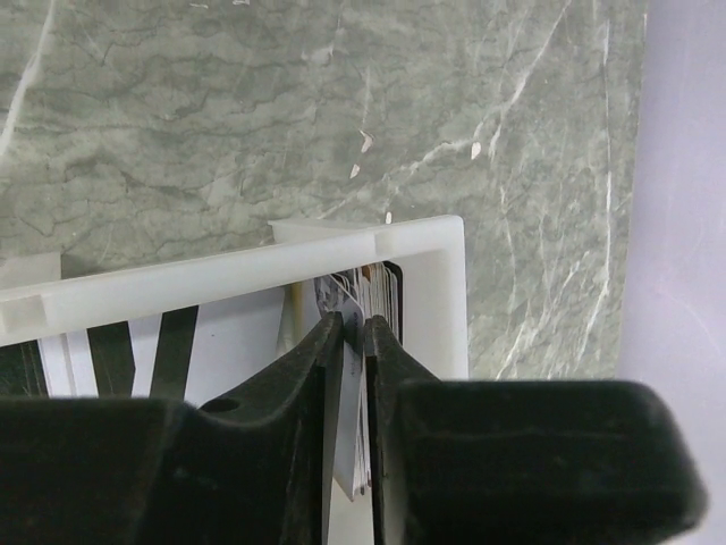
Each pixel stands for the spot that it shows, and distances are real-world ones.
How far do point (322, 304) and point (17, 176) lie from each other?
0.110 m

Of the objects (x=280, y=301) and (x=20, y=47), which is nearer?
(x=20, y=47)

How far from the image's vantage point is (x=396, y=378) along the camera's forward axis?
8.9 centimetres

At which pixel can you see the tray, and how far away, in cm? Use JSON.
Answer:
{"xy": [228, 274], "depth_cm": 11.7}

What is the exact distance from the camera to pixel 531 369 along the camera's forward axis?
0.326 metres

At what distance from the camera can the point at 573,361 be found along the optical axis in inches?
14.12

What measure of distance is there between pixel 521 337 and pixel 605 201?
0.137 metres

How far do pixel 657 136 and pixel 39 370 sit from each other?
482mm

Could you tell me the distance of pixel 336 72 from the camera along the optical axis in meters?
0.206

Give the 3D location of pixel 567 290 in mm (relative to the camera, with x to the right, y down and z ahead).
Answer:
(150, 16, 339)

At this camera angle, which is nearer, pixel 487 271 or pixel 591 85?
pixel 487 271

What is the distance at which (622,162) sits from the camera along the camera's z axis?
14.27 inches

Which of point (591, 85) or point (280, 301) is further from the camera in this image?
point (591, 85)

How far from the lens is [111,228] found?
0.532 ft

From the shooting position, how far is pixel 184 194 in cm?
17.5

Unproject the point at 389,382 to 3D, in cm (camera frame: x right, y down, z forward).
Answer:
(0.4, 2.2, 8.7)

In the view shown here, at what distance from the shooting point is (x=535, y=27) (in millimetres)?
281

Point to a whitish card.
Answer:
(365, 300)

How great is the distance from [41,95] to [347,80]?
0.121m
